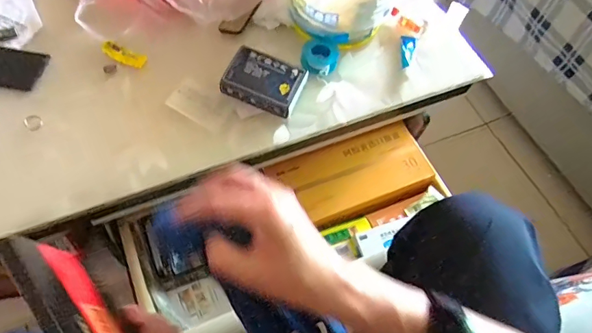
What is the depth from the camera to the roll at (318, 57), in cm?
61.7
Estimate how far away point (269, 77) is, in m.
0.569
